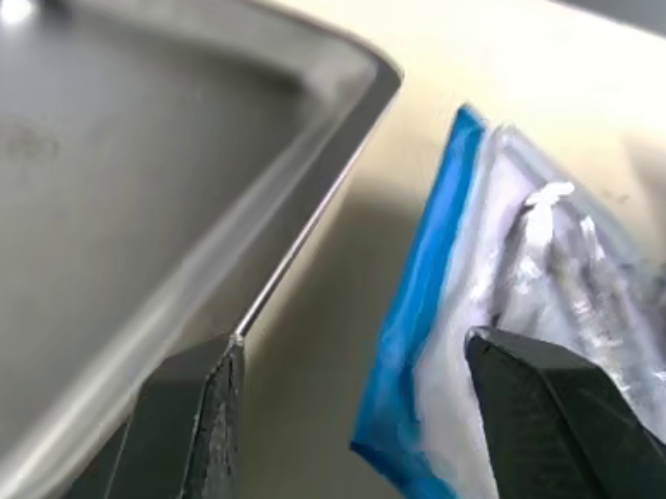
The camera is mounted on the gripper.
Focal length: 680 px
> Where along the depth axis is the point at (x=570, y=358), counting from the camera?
Close to 83 millimeters.
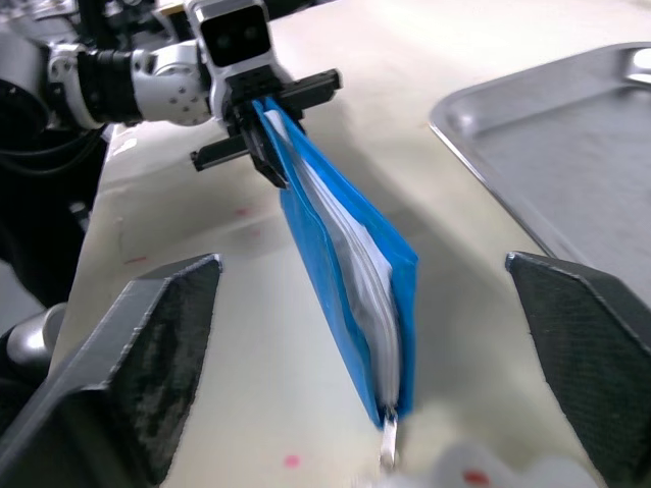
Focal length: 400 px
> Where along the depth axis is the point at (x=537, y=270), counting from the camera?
Close to 89 millimeters.
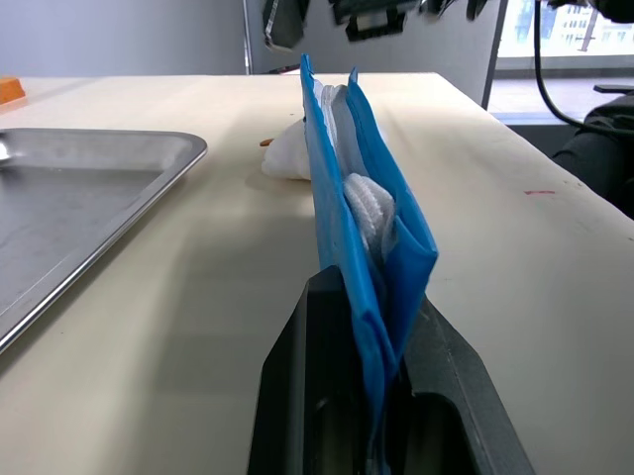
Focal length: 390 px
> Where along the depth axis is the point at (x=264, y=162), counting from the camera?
Close to 273 millimeters.
